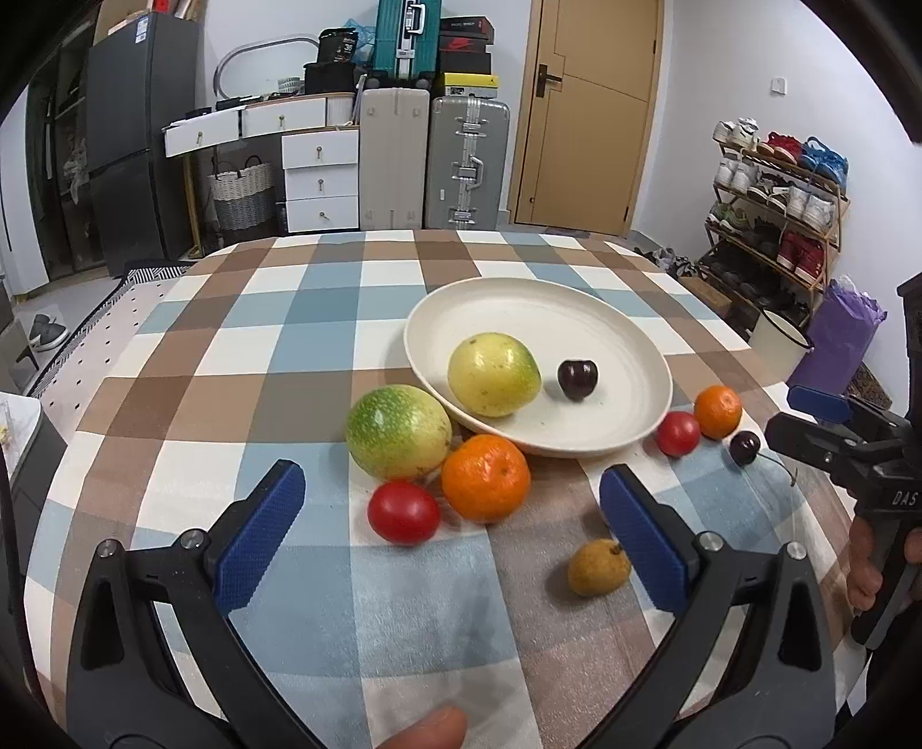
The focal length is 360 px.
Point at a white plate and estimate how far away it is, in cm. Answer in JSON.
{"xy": [605, 329], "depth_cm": 29.6}
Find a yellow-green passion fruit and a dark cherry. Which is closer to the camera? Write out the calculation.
Yellow-green passion fruit: at (494, 375), depth ≈ 18.8 cm
Dark cherry: at (578, 379), depth ≈ 21.9 cm
Comparison: 18.8 < 21.9
Closer to the camera: yellow-green passion fruit
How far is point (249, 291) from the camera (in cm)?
32.6
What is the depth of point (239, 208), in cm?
133.8
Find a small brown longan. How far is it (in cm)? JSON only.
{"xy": [598, 568], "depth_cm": 12.1}
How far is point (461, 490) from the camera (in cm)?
14.7
